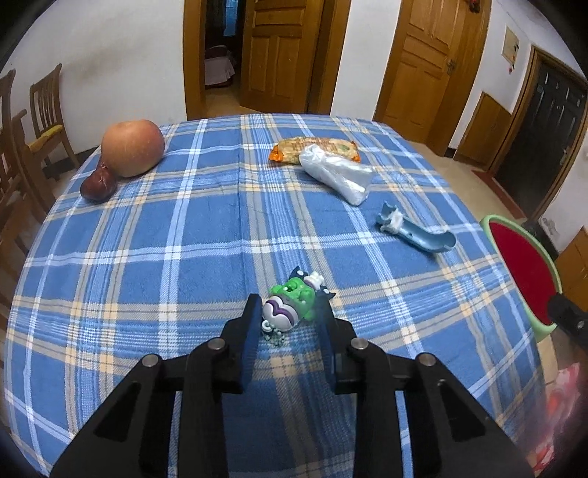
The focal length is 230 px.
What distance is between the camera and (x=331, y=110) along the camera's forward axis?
1.372 m

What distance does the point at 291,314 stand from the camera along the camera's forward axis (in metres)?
0.110

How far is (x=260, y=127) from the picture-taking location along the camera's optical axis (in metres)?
0.292

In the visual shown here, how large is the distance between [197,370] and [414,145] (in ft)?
7.695

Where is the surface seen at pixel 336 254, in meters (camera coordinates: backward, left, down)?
(-0.164, -0.033, 0.008)

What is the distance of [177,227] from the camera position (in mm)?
164

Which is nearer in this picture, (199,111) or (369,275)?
(369,275)

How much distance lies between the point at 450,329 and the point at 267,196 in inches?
7.41

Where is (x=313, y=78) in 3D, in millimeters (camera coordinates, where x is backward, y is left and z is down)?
(-1309, -161, -1184)

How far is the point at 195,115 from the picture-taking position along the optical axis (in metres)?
1.218

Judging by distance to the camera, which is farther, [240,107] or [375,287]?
[240,107]

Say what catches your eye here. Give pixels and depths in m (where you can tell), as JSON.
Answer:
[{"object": "orange snack wrapper", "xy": [293, 150], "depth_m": 0.222}, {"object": "apple", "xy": [132, 147], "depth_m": 0.172}, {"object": "crumpled clear plastic bag", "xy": [336, 173]}, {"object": "blue plaid tablecloth", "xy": [184, 257], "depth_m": 0.148}, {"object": "dark red fruit", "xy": [97, 184]}]

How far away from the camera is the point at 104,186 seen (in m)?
0.164

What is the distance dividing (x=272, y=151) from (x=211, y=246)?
0.431ft

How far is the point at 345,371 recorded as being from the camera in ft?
0.213

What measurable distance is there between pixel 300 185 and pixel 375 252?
0.311 ft

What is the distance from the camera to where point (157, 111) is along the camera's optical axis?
110.9cm

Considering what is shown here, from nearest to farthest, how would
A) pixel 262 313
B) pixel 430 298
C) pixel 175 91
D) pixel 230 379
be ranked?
1. pixel 230 379
2. pixel 262 313
3. pixel 430 298
4. pixel 175 91
